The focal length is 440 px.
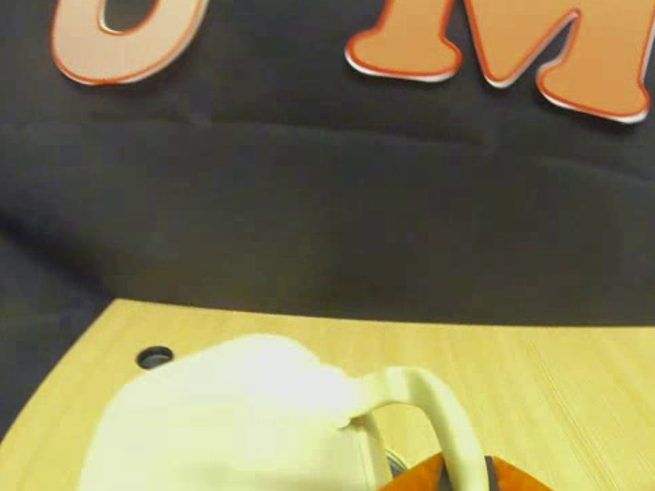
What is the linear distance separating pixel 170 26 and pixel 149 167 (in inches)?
8.71

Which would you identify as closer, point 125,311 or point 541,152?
point 541,152

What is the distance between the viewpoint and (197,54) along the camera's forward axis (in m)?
0.494

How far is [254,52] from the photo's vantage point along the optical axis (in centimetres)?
48.6

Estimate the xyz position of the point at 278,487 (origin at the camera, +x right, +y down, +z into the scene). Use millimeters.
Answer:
(-29, 111, 155)

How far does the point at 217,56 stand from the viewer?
0.493m

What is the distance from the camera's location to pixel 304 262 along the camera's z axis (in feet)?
2.087

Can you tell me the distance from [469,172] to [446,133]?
65 mm

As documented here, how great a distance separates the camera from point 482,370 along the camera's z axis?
582 millimetres

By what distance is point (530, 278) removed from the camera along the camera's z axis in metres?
0.590

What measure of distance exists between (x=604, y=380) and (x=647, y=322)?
0.203 metres

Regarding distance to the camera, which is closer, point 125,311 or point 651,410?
point 651,410

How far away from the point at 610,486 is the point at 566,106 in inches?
21.31

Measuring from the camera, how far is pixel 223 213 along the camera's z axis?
0.610m

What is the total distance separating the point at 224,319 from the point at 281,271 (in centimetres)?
15.7

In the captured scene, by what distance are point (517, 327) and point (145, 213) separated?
2.071 feet

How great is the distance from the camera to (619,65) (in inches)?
16.09

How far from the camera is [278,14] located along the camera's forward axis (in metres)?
0.459

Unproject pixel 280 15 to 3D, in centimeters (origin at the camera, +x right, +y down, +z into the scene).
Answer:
(-8.1, -30.9, 46.0)

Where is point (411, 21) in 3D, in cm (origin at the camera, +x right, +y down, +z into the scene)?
(7.4, -29.5, 43.6)
